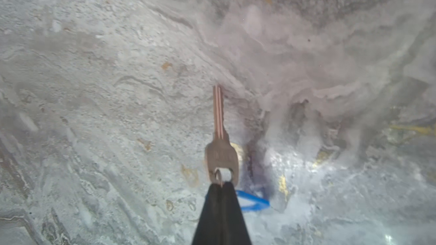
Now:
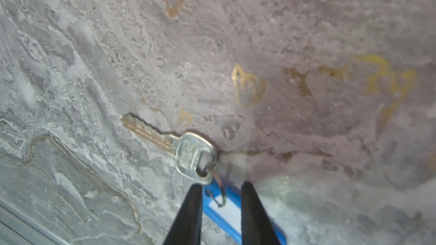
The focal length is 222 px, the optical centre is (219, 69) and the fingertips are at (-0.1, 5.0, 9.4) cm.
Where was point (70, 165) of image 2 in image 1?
out of view
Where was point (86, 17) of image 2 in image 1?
[111, 161]
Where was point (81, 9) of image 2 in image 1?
[108, 158]
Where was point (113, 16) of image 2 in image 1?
[123, 157]
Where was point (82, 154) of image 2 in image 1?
out of view
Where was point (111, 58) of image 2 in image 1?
[127, 180]
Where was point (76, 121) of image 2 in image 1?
[116, 229]
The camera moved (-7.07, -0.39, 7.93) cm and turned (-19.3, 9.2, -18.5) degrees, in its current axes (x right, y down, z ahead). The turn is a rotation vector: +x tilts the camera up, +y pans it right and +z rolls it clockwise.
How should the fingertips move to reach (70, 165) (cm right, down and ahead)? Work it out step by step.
In image 1: out of view, so can't triangulate
Depth: about 14.7 cm
Right of the camera: about -10.0 cm
Down from the camera: about 6.0 cm
From the fingertips = (right, down, depth) - fingertips = (-10.0, 6.0, 14.7) - (-0.1, 5.0, 9.4) = (-9.9, 1.0, 5.3) cm
Would the fingertips close on that exact spot? no
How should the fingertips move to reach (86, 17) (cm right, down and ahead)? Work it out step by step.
In image 1: (111, 161)
Lens distortion: small
With the camera's turn undone = (111, 161) rotated by (19.3, -9.2, 18.5) degrees = (57, 42)
Shift in x = 57 - 86 = -29 px
Pixels from centre = 57 - 219 = -162 px
Depth = (focal length * move right - pixels from centre * move ahead) / shift = (222 * (-7.07) - (-162) * 7.93) / (-29) = (-1569.54 - (-1284.66)) / (-29) = -284.88 / (-29) = 9.8 cm
Right of the camera = (x - centre x) * depth / focal length = (86 - 219) * 9.8 / 222 = -5.9 cm
Down from the camera = (y - centre y) * depth / focal length = (17 - 69) * 9.8 / 222 = -2.3 cm
From the fingertips = (right, down, depth) - fingertips = (-5.9, -2.3, 9.8) - (-0.1, 5.0, 9.4) = (-5.8, -7.3, 0.4) cm
Would the fingertips close on that exact spot? no
